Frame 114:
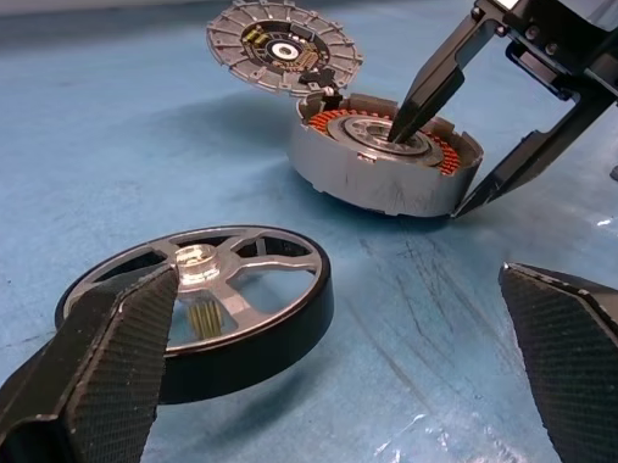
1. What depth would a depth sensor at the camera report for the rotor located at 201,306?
15 centimetres
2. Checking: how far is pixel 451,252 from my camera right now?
22 centimetres
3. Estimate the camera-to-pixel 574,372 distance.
8 centimetres
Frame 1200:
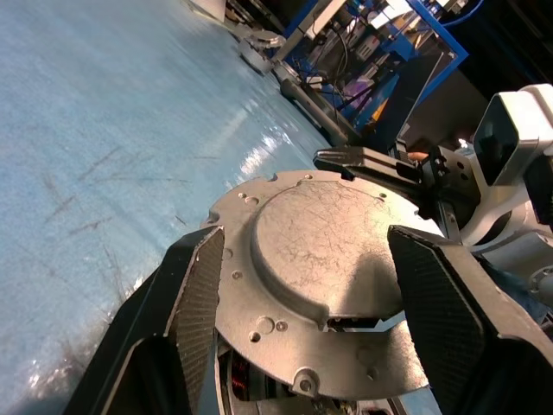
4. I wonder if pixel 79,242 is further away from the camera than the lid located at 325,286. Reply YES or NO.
YES
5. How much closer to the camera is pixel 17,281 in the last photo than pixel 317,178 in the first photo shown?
12 centimetres
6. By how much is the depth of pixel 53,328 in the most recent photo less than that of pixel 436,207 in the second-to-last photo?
12 centimetres
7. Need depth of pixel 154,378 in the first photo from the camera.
9 centimetres
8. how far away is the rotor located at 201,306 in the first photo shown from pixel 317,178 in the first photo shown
9 centimetres
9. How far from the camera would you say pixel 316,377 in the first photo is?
16 centimetres
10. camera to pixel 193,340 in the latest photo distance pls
7 centimetres
